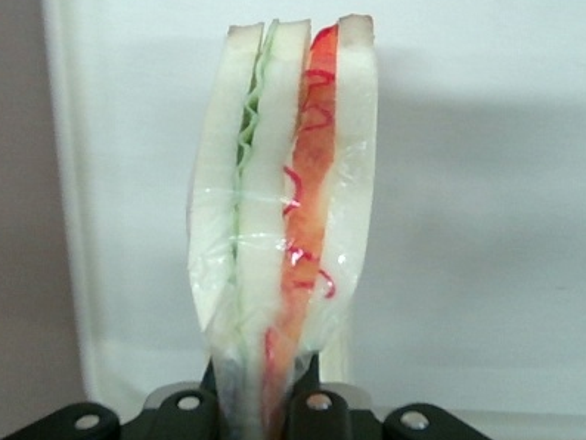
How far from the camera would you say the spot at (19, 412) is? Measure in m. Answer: 0.328 metres
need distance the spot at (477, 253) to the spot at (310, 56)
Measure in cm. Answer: 15.2 centimetres
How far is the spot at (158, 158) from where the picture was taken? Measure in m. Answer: 0.267 metres
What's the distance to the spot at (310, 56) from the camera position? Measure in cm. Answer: 16.3 centimetres
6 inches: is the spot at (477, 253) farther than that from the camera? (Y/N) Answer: Y
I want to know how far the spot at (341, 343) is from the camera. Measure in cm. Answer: 29.4 centimetres
